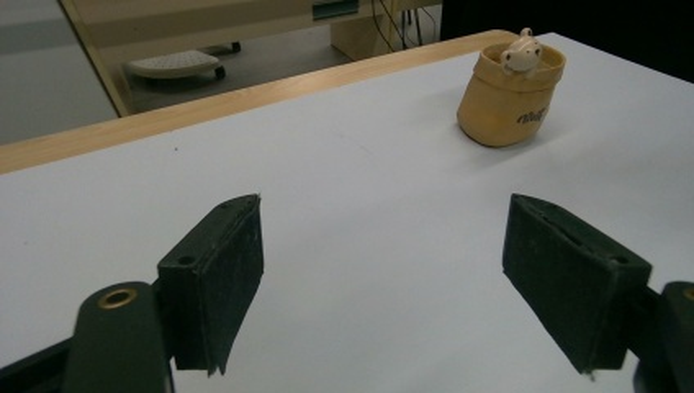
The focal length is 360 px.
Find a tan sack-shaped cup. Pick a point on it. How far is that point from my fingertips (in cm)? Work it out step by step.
Where the fingertips would meet: at (377, 220), depth ≈ 11.4 cm
Tan sack-shaped cup: at (506, 97), depth ≈ 31.2 cm
Forward = object depth - fingertip depth = 31.2 - 11.4 = 19.8 cm
Right of the fingertips ≈ 13.1 cm
Down from the fingertips ≈ -9.5 cm
Straight-line distance = sqrt(forward^2 + right^2 + down^2) = sqrt(19.8^2 + 13.1^2 + (-9.5)^2) = 25.6 cm
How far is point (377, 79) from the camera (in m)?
0.457
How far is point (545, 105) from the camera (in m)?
0.329
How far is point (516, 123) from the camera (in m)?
0.326
